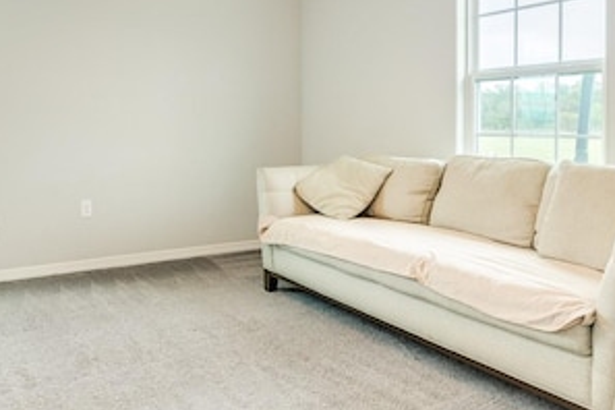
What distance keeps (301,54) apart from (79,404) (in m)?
3.56

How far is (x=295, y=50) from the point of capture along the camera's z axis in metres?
5.12

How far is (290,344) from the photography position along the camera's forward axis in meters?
3.07

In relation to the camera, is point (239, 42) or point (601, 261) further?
point (239, 42)

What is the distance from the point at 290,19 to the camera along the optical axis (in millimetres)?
5058

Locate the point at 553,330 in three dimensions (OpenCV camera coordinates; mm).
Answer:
(811, 403, 2214)

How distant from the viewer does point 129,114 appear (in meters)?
4.34

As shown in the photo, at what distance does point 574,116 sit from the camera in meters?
3.30

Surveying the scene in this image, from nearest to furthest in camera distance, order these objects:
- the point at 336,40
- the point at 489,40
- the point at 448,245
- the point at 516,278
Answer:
the point at 516,278
the point at 448,245
the point at 489,40
the point at 336,40

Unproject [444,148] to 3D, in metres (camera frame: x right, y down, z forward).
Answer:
(0.84, -0.38, 3.93)

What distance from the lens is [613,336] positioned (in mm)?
2112

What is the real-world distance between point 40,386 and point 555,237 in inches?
90.3

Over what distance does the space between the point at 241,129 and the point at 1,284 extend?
214 cm

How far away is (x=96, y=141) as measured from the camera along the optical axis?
4.22 metres

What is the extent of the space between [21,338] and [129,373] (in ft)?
2.39

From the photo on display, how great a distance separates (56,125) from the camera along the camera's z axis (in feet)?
13.3

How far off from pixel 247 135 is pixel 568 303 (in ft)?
10.6

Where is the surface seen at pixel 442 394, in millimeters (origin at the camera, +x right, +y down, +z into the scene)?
(517, 734, 2608)

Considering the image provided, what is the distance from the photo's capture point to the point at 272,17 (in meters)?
4.95

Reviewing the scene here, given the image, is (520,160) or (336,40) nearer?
(520,160)

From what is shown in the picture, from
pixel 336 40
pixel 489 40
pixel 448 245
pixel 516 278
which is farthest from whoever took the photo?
pixel 336 40

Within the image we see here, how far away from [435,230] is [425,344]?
0.72m

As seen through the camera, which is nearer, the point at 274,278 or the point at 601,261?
the point at 601,261
